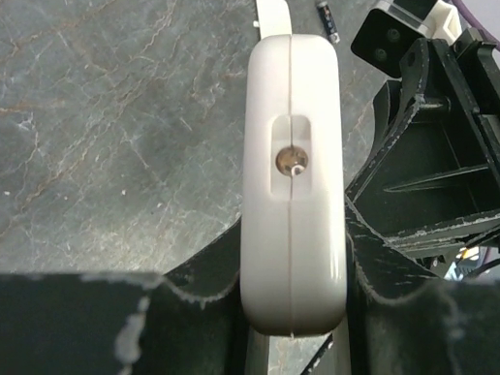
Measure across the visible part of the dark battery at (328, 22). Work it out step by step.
Actual span ≈ 4.3 cm
Opposite edges: (320, 2), (336, 42)
Span in the image = √((336 − 320)² + (42 − 2)²) = 43 px
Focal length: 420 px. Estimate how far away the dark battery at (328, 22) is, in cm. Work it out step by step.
Depth = focal length × actual span / span in the image = 420 × 4.3 / 43 = 42.0 cm
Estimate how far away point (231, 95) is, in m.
0.34
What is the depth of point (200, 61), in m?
0.32
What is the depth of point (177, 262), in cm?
29.2
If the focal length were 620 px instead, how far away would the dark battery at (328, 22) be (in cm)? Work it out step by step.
Depth = focal length × actual span / span in the image = 620 × 4.3 / 43 = 62.0 cm
